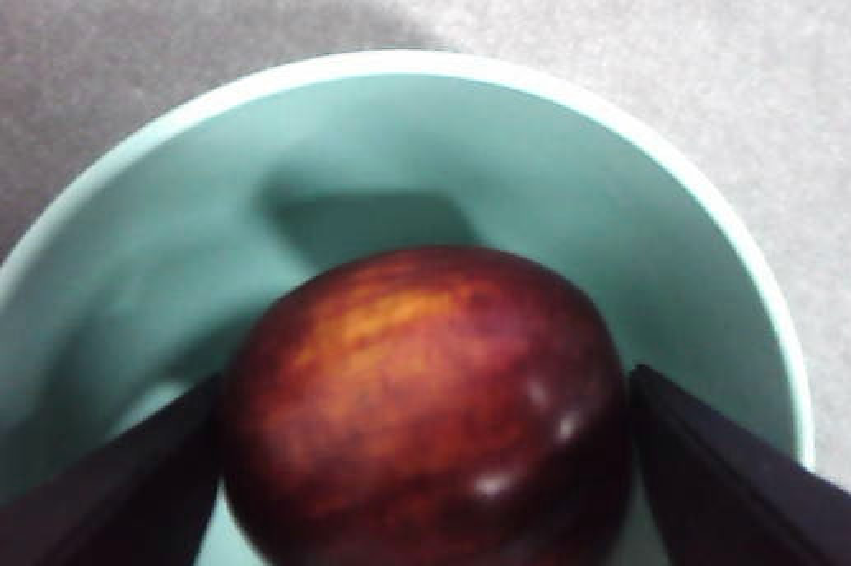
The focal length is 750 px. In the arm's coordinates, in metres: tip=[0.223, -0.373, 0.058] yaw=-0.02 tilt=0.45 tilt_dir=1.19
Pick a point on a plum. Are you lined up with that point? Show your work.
Plum: pixel (425, 423)
Where the gripper would land: (440, 390)
Gap right in the image ~ -0.007 m
Gap up in the image ~ 0.002 m
Image right, in the arm's axes = (cos(yaw), sin(yaw)) = (cos(-0.02), sin(-0.02)) = (1.000, -0.020)
Image up, in the arm's axes = (-sin(yaw), cos(yaw)) = (0.020, 1.000)
Move = gap right * image right + gap up * image up = -0.007 * (1.000, -0.020) + 0.002 * (0.020, 1.000) = (-0.007, 0.002) m
New position = tip + move = (0.223, -0.373) + (-0.007, 0.002) = (0.216, -0.371) m
Length of the move = sqrt((-0.007)**2 + 0.002**2) = 0.007 m
Lined up (within 0.02 m)? 0.007 < 0.02, so yes
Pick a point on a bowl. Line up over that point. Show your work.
Bowl: pixel (390, 81)
Where the gripper would land: (440, 390)
Gap right in the image ~ -0.010 m
Gap up in the image ~ 0.047 m
Image right, in the arm's axes = (cos(yaw), sin(yaw)) = (cos(-0.02), sin(-0.02)) = (1.000, -0.020)
Image up, in the arm's axes = (-sin(yaw), cos(yaw)) = (0.020, 1.000)
Move = gap right * image right + gap up * image up = -0.010 * (1.000, -0.020) + 0.047 * (0.020, 1.000) = (-0.009, 0.047) m
New position = tip + move = (0.223, -0.373) + (-0.009, 0.047) = (0.214, -0.326) m
Length of the move = sqrt((-0.009)**2 + 0.047**2) = 0.048 m
Lined up to begin with (within 0.02 m)? 0.048 >= 0.02, so no
